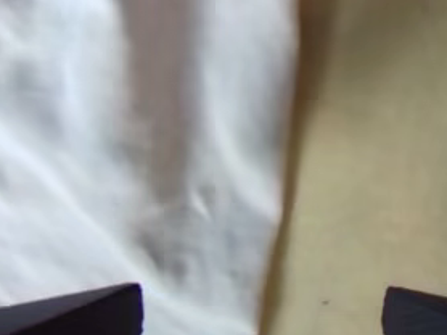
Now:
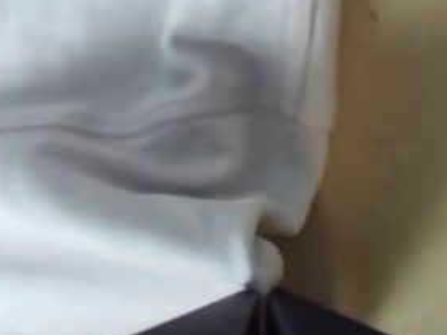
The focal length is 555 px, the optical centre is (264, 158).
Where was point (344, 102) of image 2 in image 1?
out of view
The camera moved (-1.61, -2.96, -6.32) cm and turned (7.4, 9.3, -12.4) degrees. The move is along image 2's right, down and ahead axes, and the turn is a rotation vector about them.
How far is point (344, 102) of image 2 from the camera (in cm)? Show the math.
Match in image 1: out of view, so can't triangulate
Depth by eye ≈ 16.0 cm
